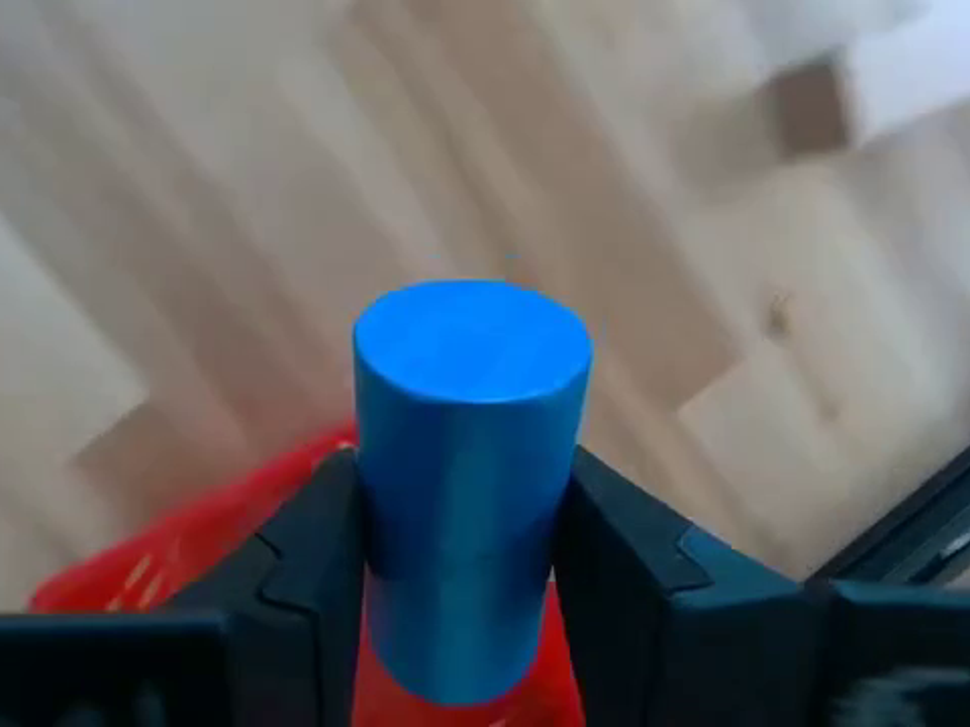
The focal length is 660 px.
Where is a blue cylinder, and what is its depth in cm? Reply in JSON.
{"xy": [471, 350], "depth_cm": 8.2}
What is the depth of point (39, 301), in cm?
19.2
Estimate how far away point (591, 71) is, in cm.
20.8
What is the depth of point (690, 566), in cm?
6.6
